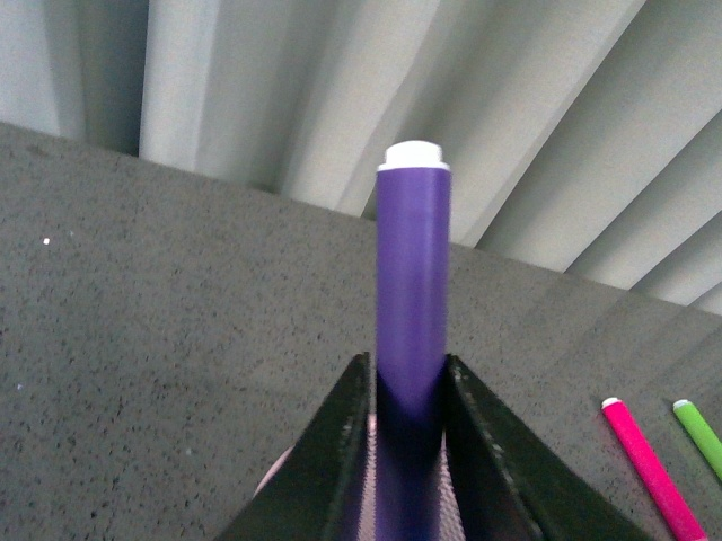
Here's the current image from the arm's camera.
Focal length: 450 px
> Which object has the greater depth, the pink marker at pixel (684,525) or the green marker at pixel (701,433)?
the green marker
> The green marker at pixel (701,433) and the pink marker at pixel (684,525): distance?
112 millimeters
